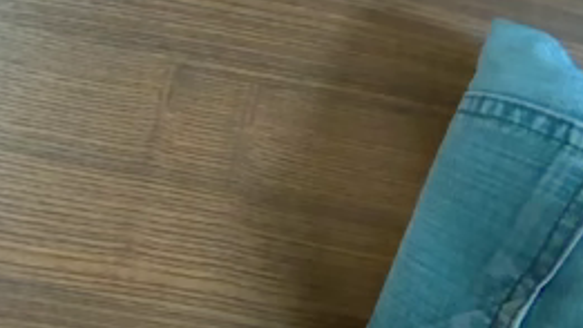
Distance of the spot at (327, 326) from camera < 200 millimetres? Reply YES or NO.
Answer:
NO
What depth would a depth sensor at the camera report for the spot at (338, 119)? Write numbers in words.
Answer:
Three hundred seventeen millimetres
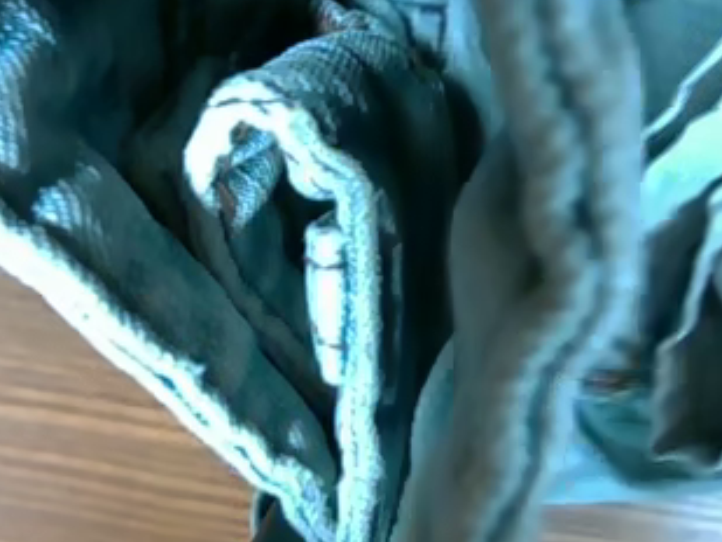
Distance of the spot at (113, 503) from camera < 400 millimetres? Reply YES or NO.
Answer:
YES
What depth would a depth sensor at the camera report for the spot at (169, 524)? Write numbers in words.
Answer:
Two hundred eighty-one millimetres
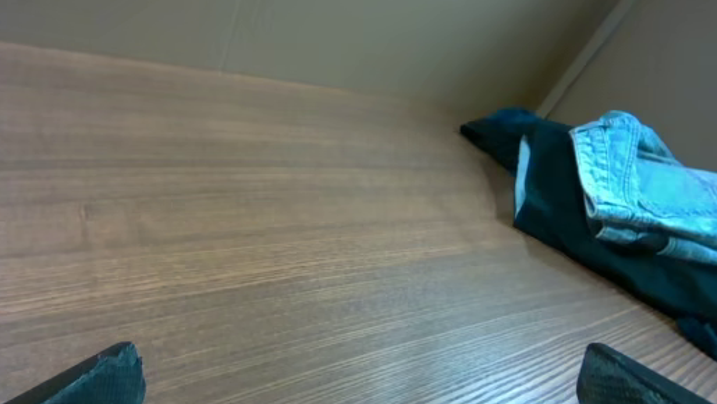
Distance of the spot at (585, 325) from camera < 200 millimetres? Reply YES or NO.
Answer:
NO
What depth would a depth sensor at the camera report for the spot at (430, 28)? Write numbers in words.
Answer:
Seven hundred fifty millimetres
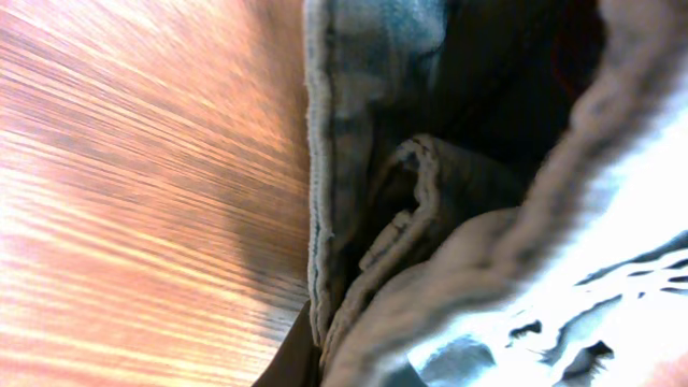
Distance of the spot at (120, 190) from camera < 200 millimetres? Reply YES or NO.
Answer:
YES
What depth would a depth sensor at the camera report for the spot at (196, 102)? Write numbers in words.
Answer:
One hundred twelve millimetres
